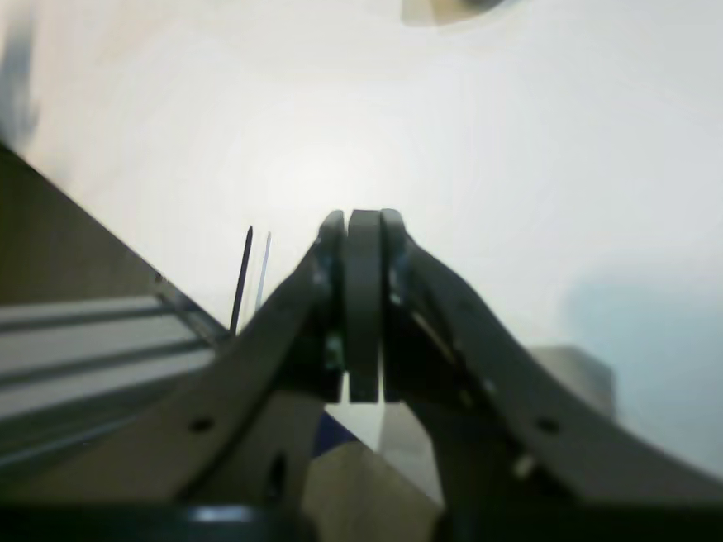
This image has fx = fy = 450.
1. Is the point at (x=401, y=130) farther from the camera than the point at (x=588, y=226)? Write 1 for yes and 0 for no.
1
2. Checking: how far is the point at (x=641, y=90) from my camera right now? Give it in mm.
117 mm
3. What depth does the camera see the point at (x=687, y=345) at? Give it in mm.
111 mm
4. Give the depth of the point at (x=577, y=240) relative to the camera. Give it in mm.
125 mm
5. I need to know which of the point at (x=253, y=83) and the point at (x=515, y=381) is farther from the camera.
the point at (x=253, y=83)
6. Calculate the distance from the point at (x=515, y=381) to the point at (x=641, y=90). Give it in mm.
100 mm
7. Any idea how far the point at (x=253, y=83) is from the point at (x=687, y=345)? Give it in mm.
185 mm
